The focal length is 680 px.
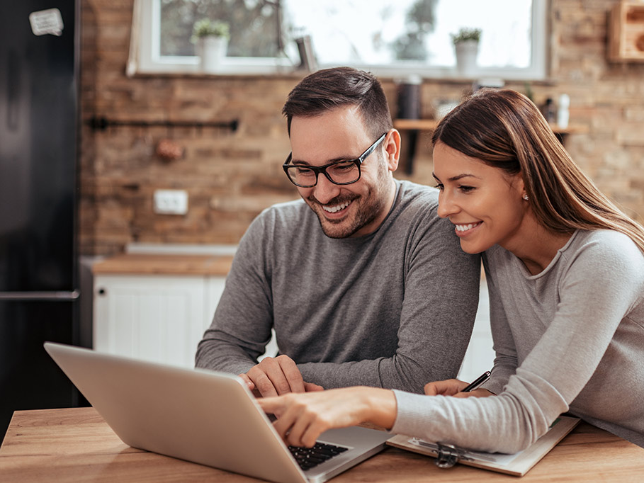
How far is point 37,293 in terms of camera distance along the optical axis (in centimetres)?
250

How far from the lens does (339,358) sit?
4.84ft

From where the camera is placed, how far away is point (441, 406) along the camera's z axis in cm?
92

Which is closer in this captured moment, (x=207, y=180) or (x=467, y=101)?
(x=467, y=101)

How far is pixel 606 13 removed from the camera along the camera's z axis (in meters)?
3.12

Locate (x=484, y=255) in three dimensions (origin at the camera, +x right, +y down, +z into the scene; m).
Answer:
(0.33, 0.03, 1.37)

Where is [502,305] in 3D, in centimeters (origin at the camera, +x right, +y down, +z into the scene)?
(35, 13, 132)

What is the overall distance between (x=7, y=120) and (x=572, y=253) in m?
2.11

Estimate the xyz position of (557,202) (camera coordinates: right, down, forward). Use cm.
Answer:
(40, -7, 115)

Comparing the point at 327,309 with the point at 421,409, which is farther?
the point at 327,309

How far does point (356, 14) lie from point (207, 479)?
2.75 meters

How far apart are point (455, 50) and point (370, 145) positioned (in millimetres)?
1914

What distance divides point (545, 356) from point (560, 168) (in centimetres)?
36

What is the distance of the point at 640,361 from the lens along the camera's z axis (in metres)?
1.11

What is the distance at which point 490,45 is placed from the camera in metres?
3.23

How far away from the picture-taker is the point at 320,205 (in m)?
1.43

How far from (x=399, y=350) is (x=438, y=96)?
2107mm

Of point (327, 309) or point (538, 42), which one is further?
point (538, 42)

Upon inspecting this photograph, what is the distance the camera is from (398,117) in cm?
309

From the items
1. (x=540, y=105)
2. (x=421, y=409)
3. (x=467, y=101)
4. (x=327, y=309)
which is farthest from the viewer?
(x=540, y=105)

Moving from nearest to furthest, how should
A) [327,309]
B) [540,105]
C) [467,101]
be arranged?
[467,101] → [327,309] → [540,105]

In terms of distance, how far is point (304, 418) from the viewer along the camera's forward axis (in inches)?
33.4

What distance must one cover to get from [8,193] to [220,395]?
2.02 meters
